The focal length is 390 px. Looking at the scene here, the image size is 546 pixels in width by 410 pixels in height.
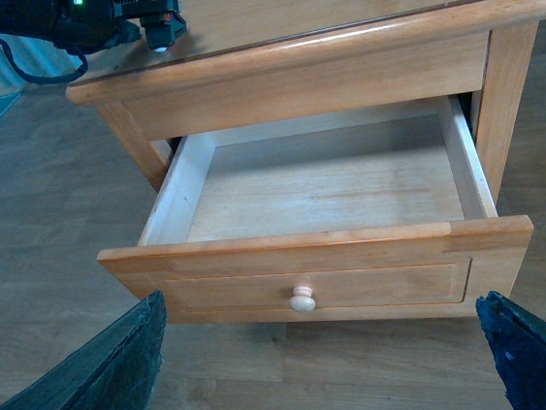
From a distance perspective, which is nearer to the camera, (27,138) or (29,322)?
(29,322)

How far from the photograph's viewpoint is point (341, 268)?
0.33 meters

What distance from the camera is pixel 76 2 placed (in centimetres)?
32.2

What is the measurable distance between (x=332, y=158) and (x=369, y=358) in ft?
1.10

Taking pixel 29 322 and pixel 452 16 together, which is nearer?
pixel 452 16

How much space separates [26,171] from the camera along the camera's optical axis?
133.8 centimetres

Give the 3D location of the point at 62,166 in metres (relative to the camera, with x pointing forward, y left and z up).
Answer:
(1.288, 0.693, 0.127)

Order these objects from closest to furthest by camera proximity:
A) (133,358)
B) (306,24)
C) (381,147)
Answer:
(133,358) < (306,24) < (381,147)

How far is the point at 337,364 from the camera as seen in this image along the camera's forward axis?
0.62 m

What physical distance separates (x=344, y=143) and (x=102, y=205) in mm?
801

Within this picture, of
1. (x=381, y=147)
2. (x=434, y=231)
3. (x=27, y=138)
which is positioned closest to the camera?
(x=434, y=231)

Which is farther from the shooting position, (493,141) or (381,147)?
(381,147)

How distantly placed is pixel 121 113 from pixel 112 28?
0.11m

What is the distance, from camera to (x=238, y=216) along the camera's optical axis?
0.50 meters

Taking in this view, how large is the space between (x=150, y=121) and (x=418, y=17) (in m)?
0.30

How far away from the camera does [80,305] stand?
0.87 m

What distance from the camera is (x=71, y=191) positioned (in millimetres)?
1175

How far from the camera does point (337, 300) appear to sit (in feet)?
1.20

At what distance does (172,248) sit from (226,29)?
0.23m

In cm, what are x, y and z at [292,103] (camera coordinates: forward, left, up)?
(40.6, -2.0, 10.6)

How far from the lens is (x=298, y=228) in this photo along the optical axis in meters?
0.46

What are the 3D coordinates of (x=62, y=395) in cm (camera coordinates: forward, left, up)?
(6.4, 3.5, -3.2)

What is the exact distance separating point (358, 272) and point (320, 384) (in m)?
0.37
